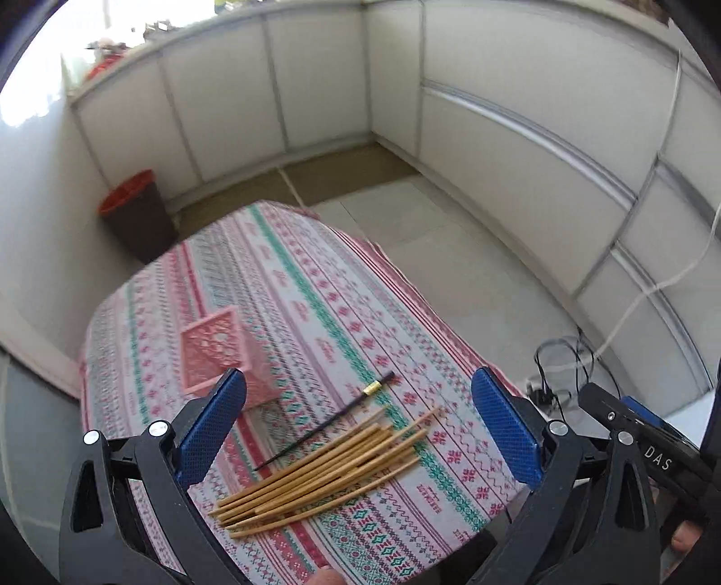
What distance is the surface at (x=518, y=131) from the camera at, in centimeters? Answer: About 48.6 centimeters
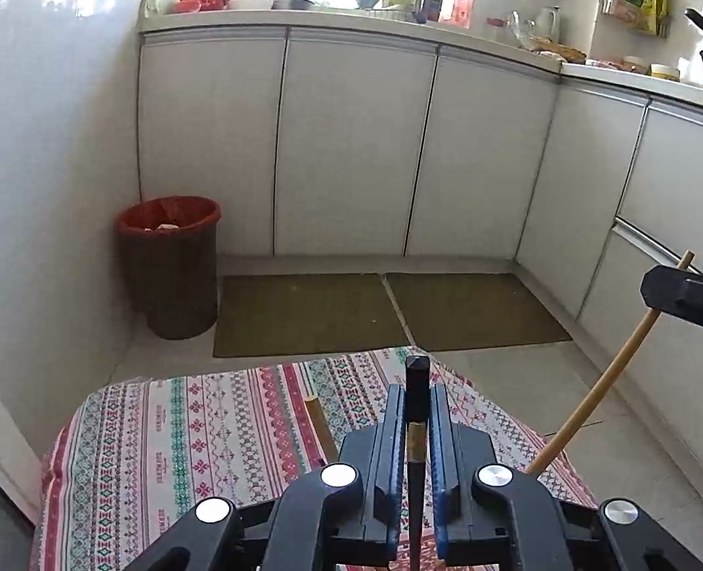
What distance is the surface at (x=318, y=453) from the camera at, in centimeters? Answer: About 41.3 centimeters
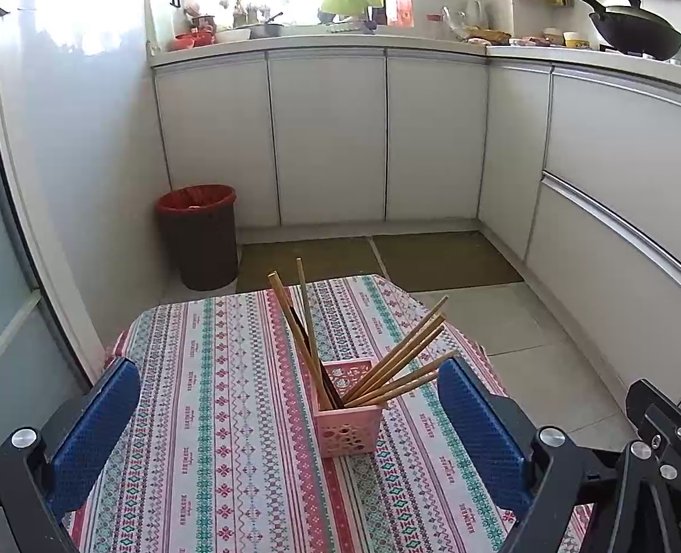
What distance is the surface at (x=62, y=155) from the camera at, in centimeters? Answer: About 54.0 centimeters
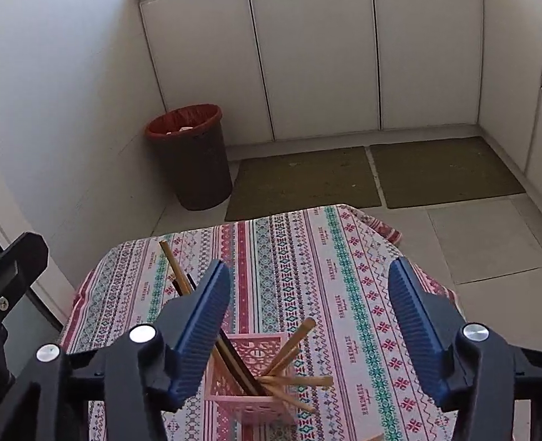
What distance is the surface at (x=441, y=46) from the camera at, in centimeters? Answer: About 95.7 centimeters
